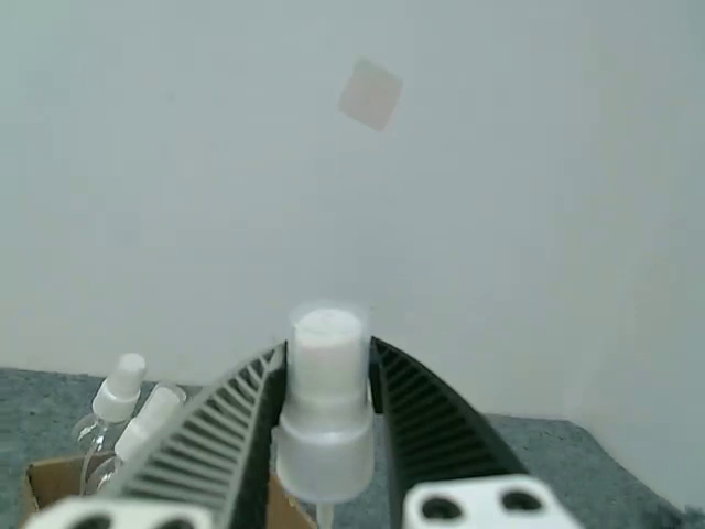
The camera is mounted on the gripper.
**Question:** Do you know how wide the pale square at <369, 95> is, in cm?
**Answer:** 5.8 cm

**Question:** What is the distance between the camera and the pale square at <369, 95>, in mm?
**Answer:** 525 mm

